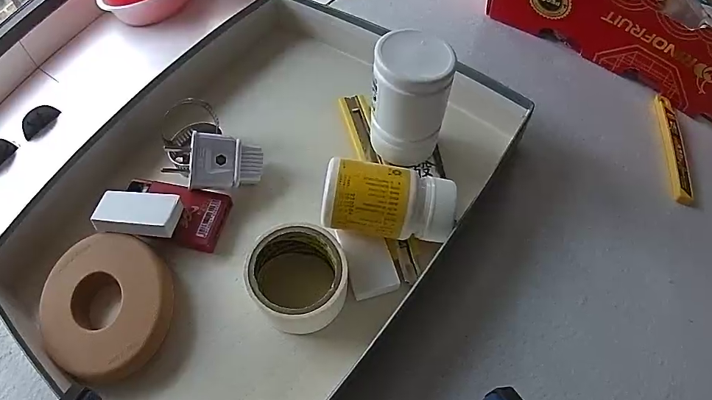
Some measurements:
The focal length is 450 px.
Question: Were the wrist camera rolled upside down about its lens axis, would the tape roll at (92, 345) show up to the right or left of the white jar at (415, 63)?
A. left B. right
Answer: B

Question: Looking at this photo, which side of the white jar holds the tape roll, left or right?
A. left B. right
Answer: A

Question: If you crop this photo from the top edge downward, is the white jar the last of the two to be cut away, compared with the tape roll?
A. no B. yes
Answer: A

